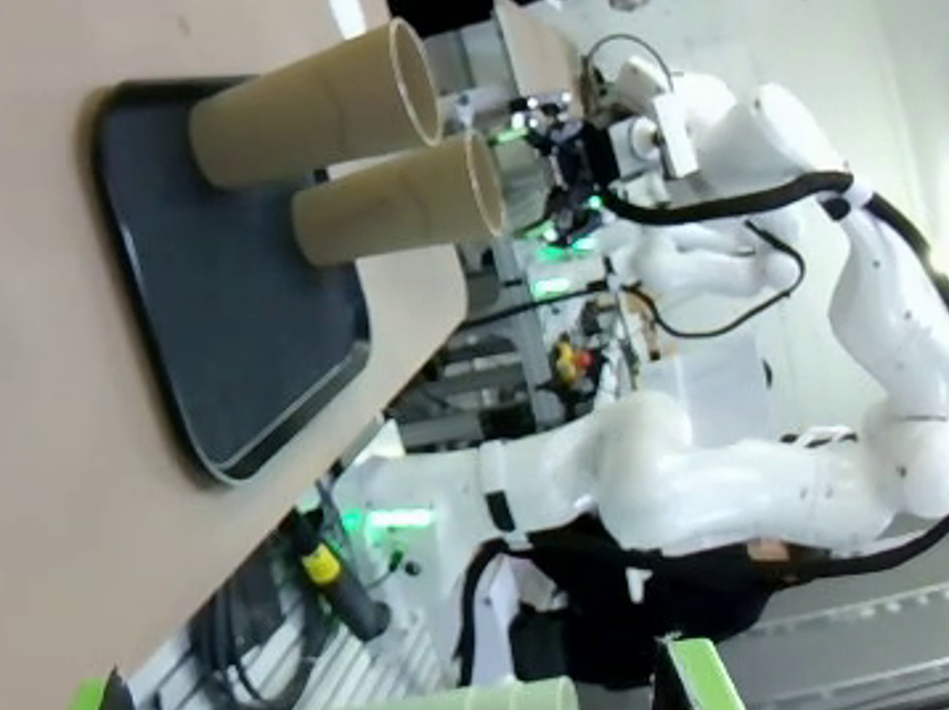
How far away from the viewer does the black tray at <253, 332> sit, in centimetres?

68.0 centimetres.

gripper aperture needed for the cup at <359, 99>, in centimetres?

7.2 centimetres.

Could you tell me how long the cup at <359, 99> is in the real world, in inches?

6.7 inches.

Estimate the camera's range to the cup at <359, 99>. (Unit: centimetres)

59.3 centimetres.

